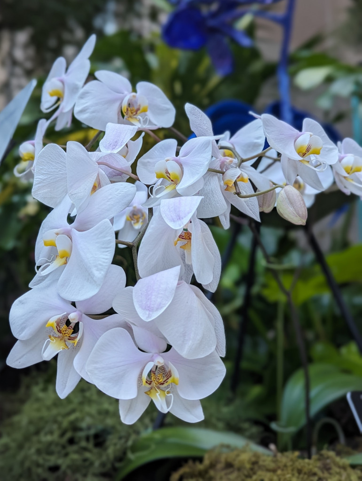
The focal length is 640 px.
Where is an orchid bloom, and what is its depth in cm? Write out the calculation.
Position in the image: (153, 377)
Edges: (87, 362), (213, 391)
Size in pixels = √((213 - 87)² + (391 - 362)²) = 129 px
Real size ≈ 8.3 cm
Depth = focal length · real size / size in pixels = 640 · 8.3 / 129 = 41.2 cm
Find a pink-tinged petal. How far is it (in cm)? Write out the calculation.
Position in the image: (87, 262)
Edges: (70, 299), (107, 220)
Size in pixels = √((107 - 70)² + (299 - 220)²) = 87 px
Real size ≈ 5.3 cm
Depth = focal length · real size / size in pixels = 640 · 5.3 / 87 = 39.0 cm
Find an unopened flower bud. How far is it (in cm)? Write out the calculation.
Position in the image: (292, 205)
Edges: (284, 187), (301, 225)
Size in pixels = √((301 - 284)² + (225 - 187)²) = 42 px
Real size ≈ 2.8 cm
Depth = focal length · real size / size in pixels = 640 · 2.8 / 42 = 42.7 cm
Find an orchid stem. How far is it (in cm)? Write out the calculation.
Position in the image: (118, 169)
Edges: (97, 161), (139, 178)
Size in pixels = √((139 - 97)² + (178 - 161)²) = 45 px
Real size ≈ 3.1 cm
Depth = focal length · real size / size in pixels = 640 · 3.1 / 45 = 44.1 cm
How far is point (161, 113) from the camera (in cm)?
51.6
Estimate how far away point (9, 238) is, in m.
0.939
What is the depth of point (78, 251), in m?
0.395
